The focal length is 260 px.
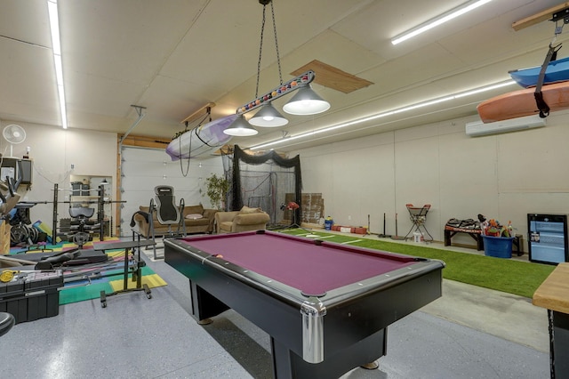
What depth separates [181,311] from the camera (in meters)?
2.74

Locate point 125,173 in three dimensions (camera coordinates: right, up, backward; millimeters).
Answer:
(-4726, 463, -7812)

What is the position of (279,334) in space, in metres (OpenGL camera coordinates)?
(-0.02, -0.64, -1.17)

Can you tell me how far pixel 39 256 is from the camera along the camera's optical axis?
11.9ft

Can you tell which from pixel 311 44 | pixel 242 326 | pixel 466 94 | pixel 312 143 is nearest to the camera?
pixel 242 326

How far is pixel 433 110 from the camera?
5715 mm

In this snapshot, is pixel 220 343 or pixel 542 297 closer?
pixel 542 297

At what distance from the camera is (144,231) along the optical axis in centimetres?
637

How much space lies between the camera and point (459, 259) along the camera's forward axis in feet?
16.0

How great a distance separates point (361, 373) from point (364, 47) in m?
3.36

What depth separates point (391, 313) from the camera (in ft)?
4.29

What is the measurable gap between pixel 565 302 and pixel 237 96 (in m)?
4.85

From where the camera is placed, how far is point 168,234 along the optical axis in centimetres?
592

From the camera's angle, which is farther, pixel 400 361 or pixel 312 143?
pixel 312 143

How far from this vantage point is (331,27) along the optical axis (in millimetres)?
2826

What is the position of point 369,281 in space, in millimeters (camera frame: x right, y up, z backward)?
(416, -451, -1285)

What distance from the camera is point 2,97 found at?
486cm

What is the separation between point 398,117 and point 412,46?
322 cm

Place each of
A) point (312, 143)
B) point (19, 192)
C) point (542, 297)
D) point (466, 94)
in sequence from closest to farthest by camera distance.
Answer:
point (542, 297)
point (466, 94)
point (19, 192)
point (312, 143)

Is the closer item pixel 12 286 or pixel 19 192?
pixel 12 286

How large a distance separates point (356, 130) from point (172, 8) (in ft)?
18.9

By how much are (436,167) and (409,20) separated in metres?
4.89

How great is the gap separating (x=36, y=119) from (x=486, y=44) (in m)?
9.02
